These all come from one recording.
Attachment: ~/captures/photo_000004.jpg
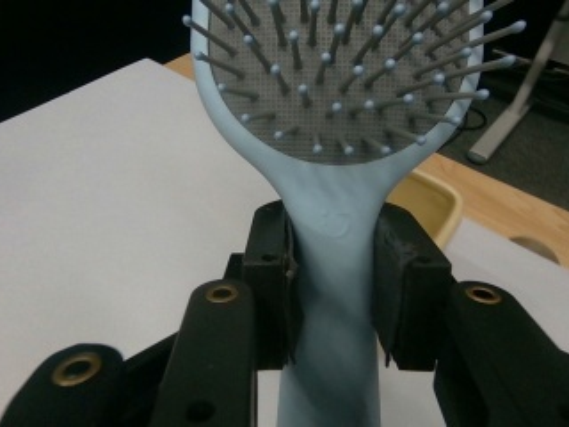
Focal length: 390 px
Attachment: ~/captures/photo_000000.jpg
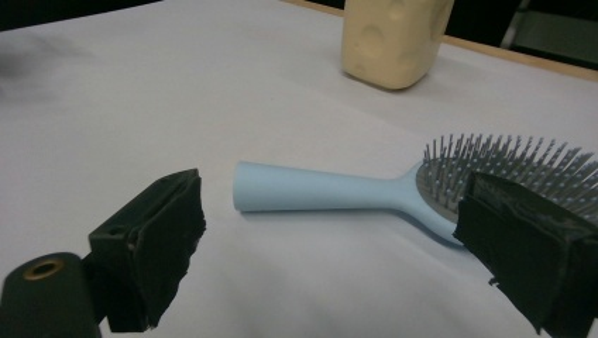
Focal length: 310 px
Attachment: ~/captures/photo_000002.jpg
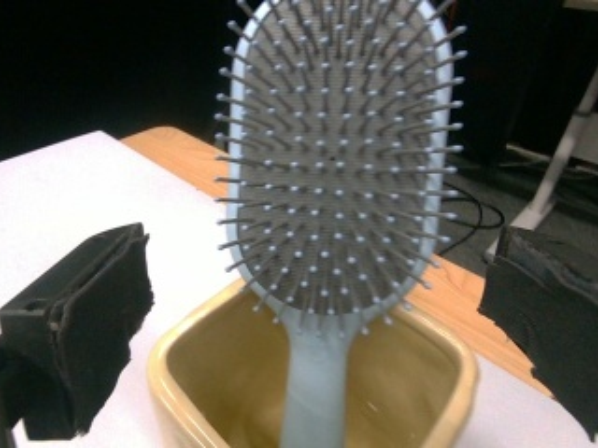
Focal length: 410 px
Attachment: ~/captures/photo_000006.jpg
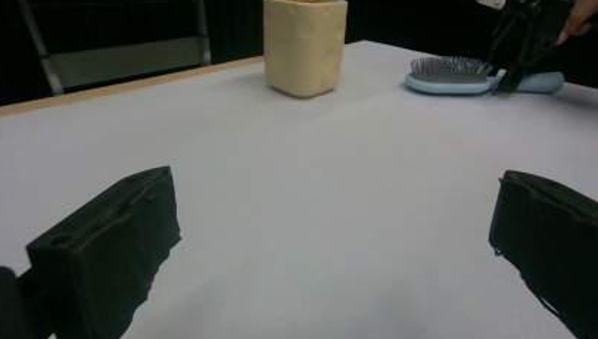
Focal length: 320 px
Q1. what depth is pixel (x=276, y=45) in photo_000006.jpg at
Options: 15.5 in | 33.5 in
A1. 15.5 in

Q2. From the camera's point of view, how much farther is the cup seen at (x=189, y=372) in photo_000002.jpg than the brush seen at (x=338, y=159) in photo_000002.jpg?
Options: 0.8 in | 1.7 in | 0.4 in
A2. 1.7 in

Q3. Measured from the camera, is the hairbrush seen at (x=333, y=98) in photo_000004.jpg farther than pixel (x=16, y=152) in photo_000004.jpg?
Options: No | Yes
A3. No

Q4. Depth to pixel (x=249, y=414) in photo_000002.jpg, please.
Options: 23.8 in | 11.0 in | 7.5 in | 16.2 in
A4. 7.5 in

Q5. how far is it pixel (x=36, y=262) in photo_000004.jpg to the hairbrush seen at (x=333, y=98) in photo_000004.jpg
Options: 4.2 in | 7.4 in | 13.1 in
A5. 13.1 in

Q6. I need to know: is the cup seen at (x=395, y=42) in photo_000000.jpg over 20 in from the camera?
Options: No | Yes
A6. No

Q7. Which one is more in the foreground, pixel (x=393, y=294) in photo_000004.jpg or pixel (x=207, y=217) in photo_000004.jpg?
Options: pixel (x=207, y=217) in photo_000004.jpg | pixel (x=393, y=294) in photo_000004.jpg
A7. pixel (x=393, y=294) in photo_000004.jpg

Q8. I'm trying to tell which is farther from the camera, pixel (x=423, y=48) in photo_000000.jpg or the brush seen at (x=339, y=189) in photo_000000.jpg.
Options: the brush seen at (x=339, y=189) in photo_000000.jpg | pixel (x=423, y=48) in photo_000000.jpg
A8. pixel (x=423, y=48) in photo_000000.jpg

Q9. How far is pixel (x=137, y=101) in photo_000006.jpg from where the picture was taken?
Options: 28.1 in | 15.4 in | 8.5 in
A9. 15.4 in

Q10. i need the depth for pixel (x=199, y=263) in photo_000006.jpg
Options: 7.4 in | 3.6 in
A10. 7.4 in

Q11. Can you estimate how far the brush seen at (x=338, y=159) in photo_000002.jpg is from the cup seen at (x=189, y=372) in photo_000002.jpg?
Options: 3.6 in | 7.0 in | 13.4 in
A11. 3.6 in

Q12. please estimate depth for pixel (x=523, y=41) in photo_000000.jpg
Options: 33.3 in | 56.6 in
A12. 56.6 in

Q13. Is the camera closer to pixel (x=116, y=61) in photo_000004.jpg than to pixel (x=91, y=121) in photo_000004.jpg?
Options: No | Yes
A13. No

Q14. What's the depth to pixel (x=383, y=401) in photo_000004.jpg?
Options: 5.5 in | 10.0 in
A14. 10.0 in

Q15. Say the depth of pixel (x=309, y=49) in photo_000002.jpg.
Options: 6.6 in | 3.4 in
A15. 3.4 in

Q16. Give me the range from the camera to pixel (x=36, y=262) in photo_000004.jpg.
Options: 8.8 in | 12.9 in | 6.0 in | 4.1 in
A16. 12.9 in

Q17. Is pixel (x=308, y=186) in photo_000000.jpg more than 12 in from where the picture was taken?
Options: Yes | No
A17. No

